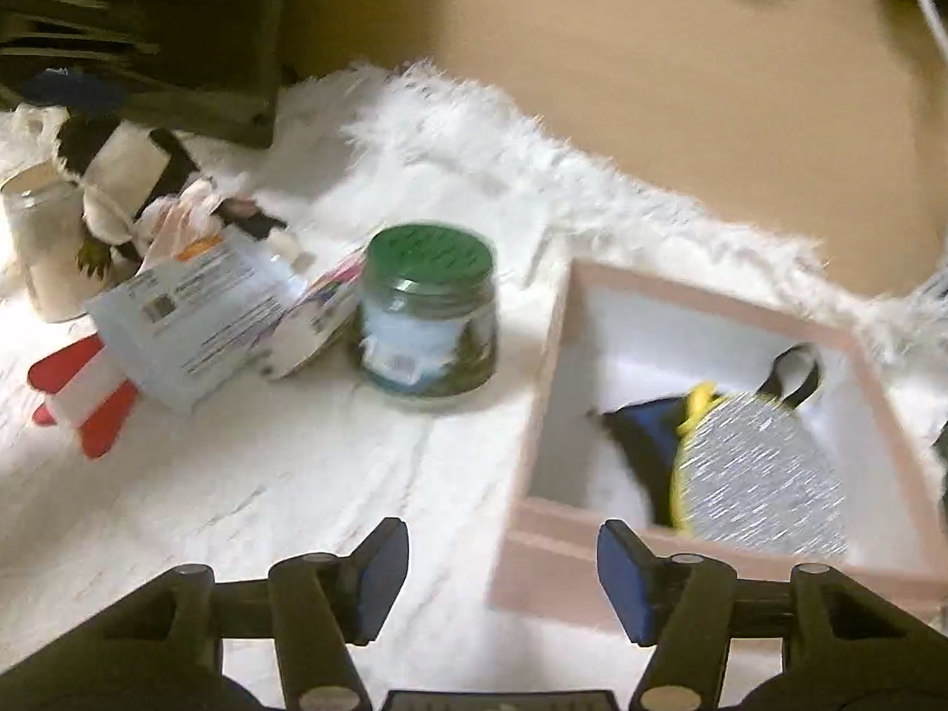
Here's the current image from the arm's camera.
**Would the black-and-white plush toy be on the left or right hand side of a person looking over the camera's shoulder?
A: right
B: left**
B

**Rotate this image 180 degrees: would the pale blue packet at pixel x=199, y=313 then appear lower than the black-and-white plush toy?
A: no
B: yes**
A

**To make the green-lidded jar bump the black-and-white plush toy by a sideways shove, should the shove go rightward or leftward, as the camera sees it?
A: rightward
B: leftward**
B

